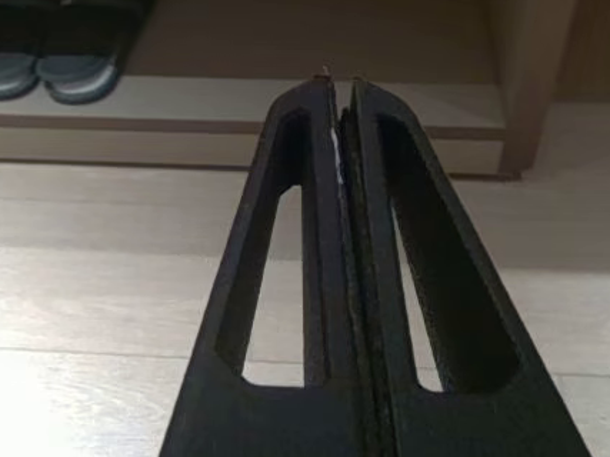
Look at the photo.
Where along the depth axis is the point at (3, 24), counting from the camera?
approximately 1.040 m

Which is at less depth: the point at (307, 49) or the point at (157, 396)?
the point at (157, 396)

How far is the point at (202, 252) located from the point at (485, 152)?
approximately 0.324 m

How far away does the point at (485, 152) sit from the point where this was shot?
approximately 1.016 m

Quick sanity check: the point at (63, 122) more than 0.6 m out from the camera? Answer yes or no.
yes

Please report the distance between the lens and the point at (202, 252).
approximately 0.965 m

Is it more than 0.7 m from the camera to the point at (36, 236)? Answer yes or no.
yes

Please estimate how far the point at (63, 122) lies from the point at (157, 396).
approximately 0.329 m

